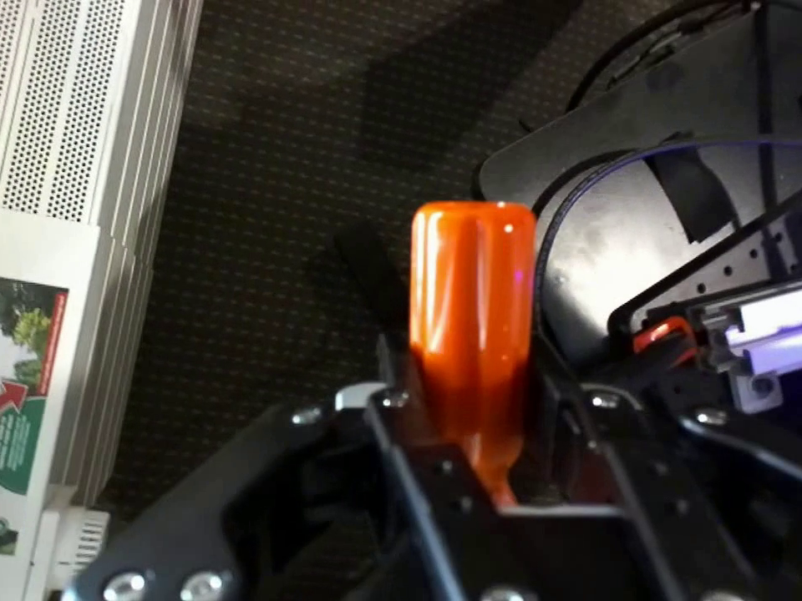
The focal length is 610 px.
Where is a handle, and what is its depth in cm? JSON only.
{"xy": [472, 300], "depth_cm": 14.3}
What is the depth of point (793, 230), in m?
0.447
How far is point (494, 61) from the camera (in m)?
1.222
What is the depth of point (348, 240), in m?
1.139
